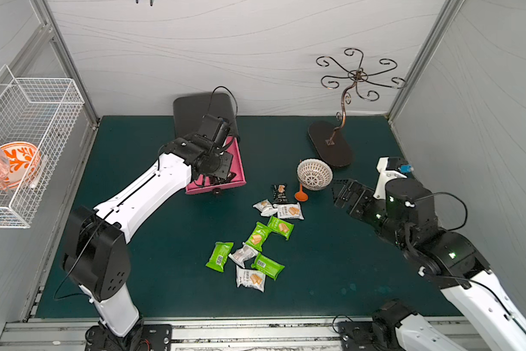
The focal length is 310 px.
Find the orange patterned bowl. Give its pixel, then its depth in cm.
(24, 158), 68.6 cm
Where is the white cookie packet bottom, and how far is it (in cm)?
(250, 278), 82.7 cm
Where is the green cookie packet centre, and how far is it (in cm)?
(256, 239), 91.1 cm
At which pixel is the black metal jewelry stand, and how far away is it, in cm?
(336, 153), 111.0 cm
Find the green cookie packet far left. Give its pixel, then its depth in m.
(217, 260), 0.856 m
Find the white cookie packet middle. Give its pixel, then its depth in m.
(246, 253), 0.876 m
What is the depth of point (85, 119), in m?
1.241
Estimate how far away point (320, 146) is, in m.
1.138
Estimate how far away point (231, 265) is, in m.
0.863
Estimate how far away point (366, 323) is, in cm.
77.4
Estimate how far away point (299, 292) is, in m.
0.827
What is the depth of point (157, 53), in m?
1.058
